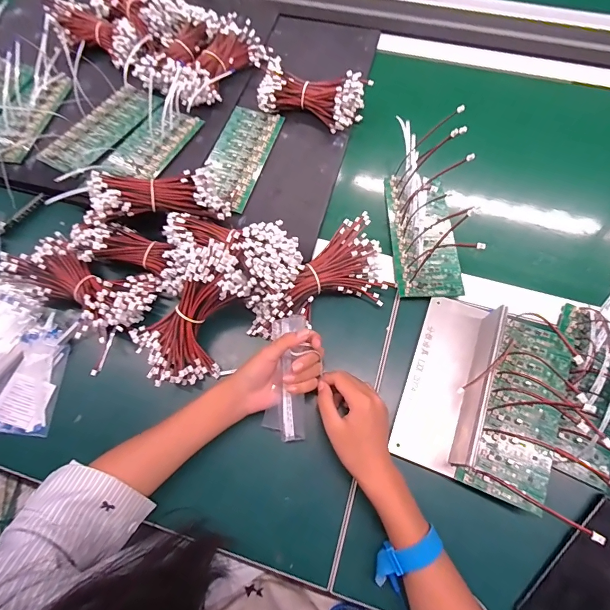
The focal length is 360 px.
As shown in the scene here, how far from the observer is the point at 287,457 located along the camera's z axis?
0.41 meters

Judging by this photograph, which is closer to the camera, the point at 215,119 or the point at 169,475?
the point at 169,475

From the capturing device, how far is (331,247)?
462 mm

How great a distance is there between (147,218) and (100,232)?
64 mm

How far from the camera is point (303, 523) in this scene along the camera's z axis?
0.39 m

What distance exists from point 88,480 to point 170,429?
3.30 inches

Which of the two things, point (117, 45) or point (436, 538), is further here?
point (117, 45)

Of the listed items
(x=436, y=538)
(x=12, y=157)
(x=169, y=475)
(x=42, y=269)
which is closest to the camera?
(x=436, y=538)

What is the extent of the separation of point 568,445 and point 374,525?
226 millimetres

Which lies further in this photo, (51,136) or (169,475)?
(51,136)

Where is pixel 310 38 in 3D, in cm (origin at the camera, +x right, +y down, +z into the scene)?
(1.0, -46.3, 63.4)

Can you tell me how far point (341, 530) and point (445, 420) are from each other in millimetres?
165

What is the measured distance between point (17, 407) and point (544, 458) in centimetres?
59.4

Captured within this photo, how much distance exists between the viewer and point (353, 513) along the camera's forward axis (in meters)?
0.39

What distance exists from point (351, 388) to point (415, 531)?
0.470 feet

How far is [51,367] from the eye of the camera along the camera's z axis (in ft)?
1.48

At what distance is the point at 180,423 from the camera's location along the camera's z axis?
0.39m

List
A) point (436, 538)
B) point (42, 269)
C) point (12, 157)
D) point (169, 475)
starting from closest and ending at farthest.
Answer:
point (436, 538) → point (169, 475) → point (42, 269) → point (12, 157)

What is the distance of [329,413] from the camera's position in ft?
1.26

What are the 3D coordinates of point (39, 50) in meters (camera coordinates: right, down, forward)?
(-0.412, -0.397, 0.567)

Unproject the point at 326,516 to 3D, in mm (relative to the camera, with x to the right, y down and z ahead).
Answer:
(24, 227, 391)

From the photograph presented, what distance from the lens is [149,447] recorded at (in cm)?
38.2

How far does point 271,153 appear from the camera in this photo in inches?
21.91
